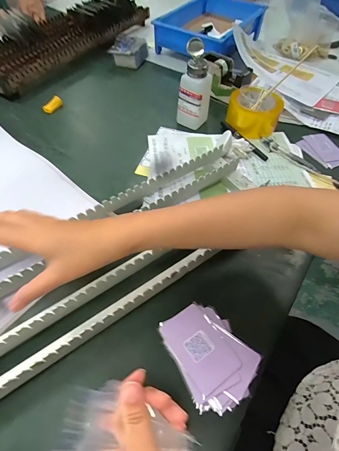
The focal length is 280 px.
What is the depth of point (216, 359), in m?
0.31
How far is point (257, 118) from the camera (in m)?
0.56
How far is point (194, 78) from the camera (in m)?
0.53
